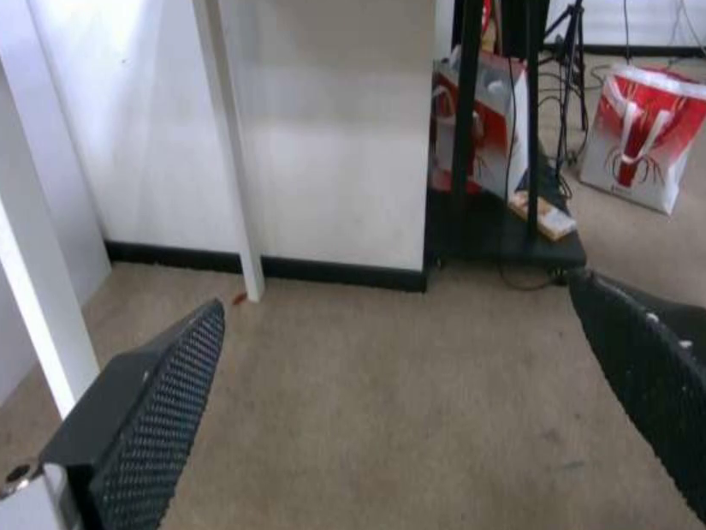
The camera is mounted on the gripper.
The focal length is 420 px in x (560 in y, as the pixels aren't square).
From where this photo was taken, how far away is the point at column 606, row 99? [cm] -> 137.9 centimetres, roughly.
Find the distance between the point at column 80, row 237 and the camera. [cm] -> It's 108.6 centimetres away.
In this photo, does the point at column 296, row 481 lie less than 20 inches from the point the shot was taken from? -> No
